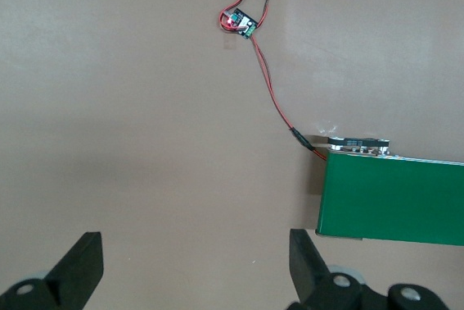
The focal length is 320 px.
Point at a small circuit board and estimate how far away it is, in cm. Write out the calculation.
Position in the image: (241, 20)
Edges: (231, 14), (252, 31)
Size in the image = sqrt((252 - 231)**2 + (31 - 14)**2) = 27 px
Real size ~ 4.9 cm
Depth = focal length * real size / size in the image = 320 * 4.9 / 27 = 58.1 cm
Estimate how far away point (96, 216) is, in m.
0.622
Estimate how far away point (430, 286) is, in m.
0.653
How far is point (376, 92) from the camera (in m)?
0.605
